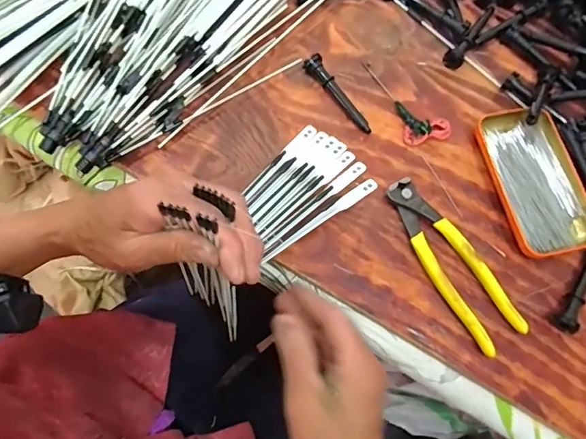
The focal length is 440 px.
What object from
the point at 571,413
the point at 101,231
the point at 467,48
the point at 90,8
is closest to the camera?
the point at 101,231

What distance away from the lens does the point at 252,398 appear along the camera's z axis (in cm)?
57.2

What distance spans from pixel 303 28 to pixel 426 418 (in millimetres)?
736

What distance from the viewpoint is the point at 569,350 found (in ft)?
1.268

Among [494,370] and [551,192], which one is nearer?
[494,370]

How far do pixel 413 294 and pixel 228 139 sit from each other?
223 mm

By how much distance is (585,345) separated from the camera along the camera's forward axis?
0.389 meters

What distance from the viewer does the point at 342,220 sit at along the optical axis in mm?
407

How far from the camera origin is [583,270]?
40.5 centimetres

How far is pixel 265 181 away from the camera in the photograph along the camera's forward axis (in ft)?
1.317

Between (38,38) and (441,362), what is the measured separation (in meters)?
0.464

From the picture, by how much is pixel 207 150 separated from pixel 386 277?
0.204m

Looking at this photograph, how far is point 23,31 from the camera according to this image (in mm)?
395

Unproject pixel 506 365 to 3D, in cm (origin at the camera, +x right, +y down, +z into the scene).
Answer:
(18.2, 12.4, 37.9)

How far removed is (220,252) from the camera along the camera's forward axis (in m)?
0.275

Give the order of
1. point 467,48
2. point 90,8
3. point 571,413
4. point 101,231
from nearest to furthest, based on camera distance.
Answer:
point 101,231 → point 571,413 → point 90,8 → point 467,48

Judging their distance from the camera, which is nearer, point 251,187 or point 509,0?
point 251,187

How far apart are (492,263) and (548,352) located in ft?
0.285

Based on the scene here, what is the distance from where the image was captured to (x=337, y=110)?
1.455ft

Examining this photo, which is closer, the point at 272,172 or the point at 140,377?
the point at 272,172

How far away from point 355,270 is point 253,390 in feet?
0.900

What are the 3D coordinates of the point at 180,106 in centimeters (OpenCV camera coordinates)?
(-10.5, -10.6, 41.5)

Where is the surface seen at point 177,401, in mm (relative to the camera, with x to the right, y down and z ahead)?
(-129, 202, 493)
